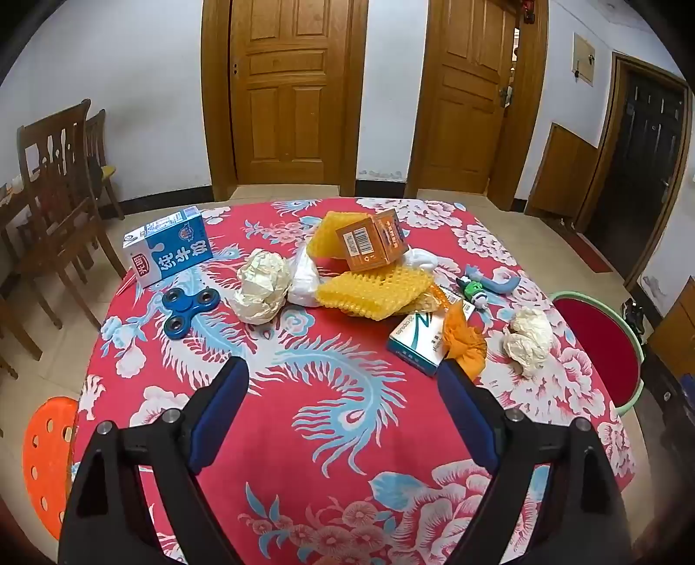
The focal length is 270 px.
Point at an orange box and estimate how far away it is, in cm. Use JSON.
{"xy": [372, 242], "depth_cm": 22.6}
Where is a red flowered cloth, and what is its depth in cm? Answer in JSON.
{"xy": [343, 460], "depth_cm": 15.9}
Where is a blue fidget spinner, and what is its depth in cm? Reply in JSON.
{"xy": [184, 307], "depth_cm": 23.9}
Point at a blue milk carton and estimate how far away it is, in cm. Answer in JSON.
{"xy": [172, 244], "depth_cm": 26.9}
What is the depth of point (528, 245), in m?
1.510
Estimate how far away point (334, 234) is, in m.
0.252
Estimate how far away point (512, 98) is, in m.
1.403
